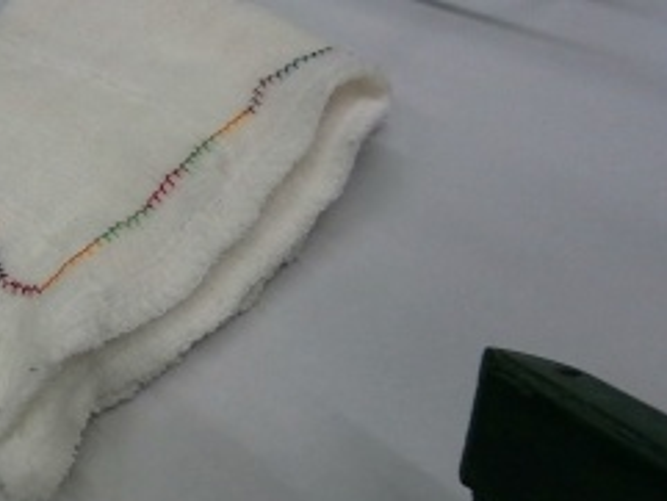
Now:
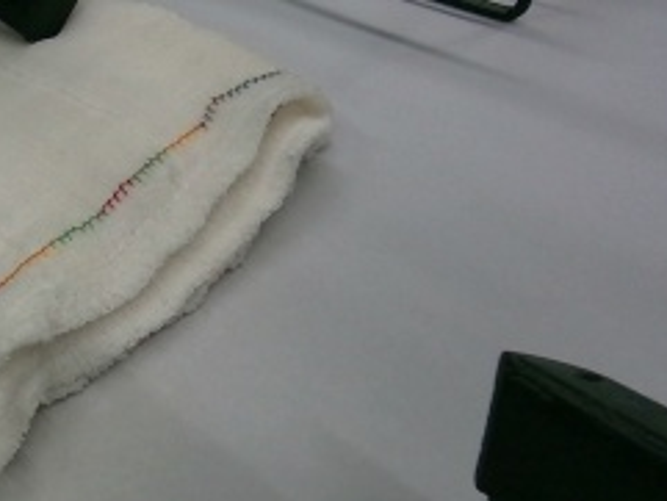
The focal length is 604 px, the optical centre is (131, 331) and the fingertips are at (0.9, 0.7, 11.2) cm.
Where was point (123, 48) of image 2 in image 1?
[159, 27]
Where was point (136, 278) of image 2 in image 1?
[189, 276]
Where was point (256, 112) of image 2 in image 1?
[311, 94]
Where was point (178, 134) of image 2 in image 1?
[225, 120]
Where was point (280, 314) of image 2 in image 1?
[342, 311]
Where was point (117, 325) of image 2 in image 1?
[170, 327]
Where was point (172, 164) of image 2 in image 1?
[221, 153]
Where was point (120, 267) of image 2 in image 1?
[170, 265]
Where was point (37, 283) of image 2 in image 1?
[84, 285]
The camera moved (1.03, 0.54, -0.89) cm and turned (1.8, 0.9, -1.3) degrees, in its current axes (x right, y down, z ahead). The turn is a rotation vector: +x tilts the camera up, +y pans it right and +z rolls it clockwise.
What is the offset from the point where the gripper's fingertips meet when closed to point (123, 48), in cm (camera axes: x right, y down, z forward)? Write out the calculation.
In image 1: (159, 27)
Lens distortion: small
Corrected for the turn = (159, 27) rotated by (-1.8, -0.9, 1.3) degrees = (156, 51)
Shift in x = 156 − 123 = 33 px
Pixels from centre = 156 − 131 = 25 px
Depth = (focal length × move right − pixels from centre × move ahead) / shift = (604 × 1.03 − 25 × (-0.89)) / 33 = (622.12 − (-22.25)) / 33 = 644.37 / 33 = 19.5 cm
Right of the camera = (x − centre x) × depth / focal length = (123 − 131) × 19.5 / 604 = -0.3 cm
Down from the camera = (y − centre y) × depth / focal length = (48 − 331) × 19.5 / 604 = -9.1 cm
From the fingertips = (right, down, depth) − fingertips = (-0.3, -9.1, 19.5) − (0.9, 0.7, 11.2) = (-1.2, -9.8, 8.3) cm
Between the fingers? no
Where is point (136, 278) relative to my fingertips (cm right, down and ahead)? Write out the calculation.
In image 1: (189, 276)
Lens distortion: small
Corrected for the turn = (189, 276) rotated by (-1.8, -0.9, 1.3) degrees = (180, 296)
Shift in x = 180 − 136 = 44 px
Pixels from centre = 180 − 131 = 49 px
Depth = (focal length × move right − pixels from centre × move ahead) / shift = (604 × 1.03 − 49 × (-0.89)) / 44 = (622.12 − (-43.61)) / 44 = 665.73 / 44 = 15.1 cm
Right of the camera = (x − centre x) × depth / focal length = (136 − 131) × 15.1 / 604 = 0.1 cm
Down from the camera = (y − centre y) × depth / focal length = (278 − 331) × 15.1 / 604 = -1.3 cm
From the fingertips = (right, down, depth) − fingertips = (0.1, -1.3, 15.1) − (0.9, 0.7, 11.2) = (-0.8, -2.0, 3.9) cm
Between the fingers? no
